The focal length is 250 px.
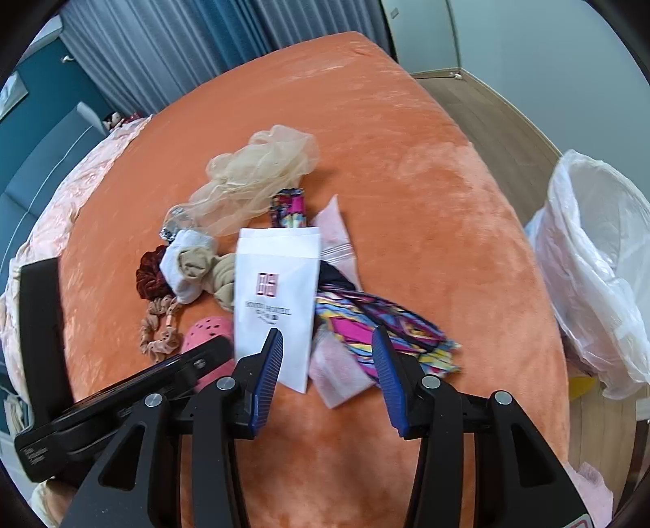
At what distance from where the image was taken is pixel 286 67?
0.617 metres

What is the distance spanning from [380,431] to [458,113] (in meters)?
1.496

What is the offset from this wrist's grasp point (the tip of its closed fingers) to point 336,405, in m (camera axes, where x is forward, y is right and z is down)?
(0.018, 0.006, 0.049)

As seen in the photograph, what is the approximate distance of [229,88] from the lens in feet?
2.284

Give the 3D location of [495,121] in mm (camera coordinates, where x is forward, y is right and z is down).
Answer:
(940, 907, -814)

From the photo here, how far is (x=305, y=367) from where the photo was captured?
0.531 feet

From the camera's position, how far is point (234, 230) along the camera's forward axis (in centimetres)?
26.1

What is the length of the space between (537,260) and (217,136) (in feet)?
1.880

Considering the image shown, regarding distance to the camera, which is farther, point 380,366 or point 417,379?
point 380,366

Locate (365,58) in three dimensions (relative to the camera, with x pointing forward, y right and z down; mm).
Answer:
(481, 104, -570)

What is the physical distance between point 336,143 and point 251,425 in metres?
0.313

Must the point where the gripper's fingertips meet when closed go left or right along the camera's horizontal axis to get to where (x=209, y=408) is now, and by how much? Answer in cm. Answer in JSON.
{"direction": "left", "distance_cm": 3.7}

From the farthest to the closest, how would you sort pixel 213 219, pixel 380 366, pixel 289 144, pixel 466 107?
pixel 466 107 → pixel 213 219 → pixel 289 144 → pixel 380 366

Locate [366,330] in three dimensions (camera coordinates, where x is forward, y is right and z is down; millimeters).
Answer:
(136, 22, 32)

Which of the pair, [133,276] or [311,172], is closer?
[311,172]

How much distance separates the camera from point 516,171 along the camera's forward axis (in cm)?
77.0

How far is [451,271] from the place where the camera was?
17.5 cm

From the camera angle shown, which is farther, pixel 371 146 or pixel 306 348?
pixel 371 146

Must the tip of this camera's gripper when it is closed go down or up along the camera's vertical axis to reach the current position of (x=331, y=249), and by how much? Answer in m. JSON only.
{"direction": "up", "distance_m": 0.055}

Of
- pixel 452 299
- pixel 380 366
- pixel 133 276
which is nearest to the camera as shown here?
pixel 380 366

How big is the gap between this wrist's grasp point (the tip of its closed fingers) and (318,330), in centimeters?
3.3

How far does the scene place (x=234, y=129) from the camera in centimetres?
43.0

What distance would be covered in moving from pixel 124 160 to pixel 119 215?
2.194 feet

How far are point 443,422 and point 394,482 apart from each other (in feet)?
0.352

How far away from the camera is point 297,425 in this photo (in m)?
0.152

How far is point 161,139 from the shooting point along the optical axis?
2.169 feet

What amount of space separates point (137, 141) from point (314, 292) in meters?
1.446
